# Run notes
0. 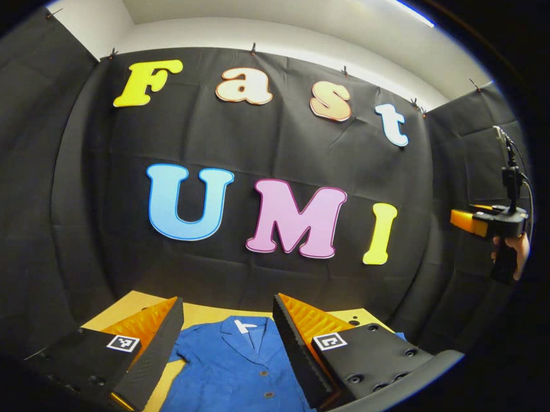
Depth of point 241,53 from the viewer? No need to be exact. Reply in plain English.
Close to 764 millimeters.

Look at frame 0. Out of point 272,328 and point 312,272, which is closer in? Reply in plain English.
point 272,328

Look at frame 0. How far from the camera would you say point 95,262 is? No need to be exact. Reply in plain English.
Roughly 659 millimeters from the viewpoint.

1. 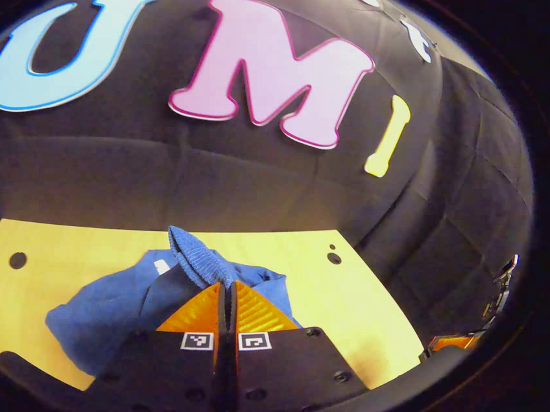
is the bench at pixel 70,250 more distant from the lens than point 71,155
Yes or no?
yes

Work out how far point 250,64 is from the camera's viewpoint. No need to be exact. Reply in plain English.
268 millimeters from the camera.

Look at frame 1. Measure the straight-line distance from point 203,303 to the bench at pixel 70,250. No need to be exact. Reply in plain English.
Best guess: 413 millimeters.

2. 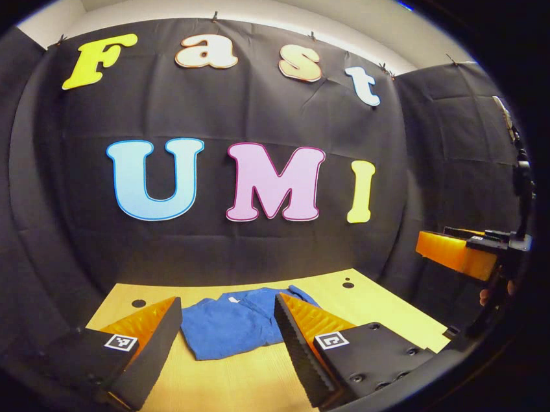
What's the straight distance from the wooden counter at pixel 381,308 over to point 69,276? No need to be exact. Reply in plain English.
Best guess: 1305 millimeters.

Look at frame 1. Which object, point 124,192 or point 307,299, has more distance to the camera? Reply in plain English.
Farther: point 307,299

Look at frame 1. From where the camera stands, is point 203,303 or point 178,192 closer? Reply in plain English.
That would be point 203,303.

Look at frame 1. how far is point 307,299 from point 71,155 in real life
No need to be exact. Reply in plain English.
Straight line: 571 millimeters.

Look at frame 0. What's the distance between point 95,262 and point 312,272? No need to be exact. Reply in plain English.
About 1006 millimeters.

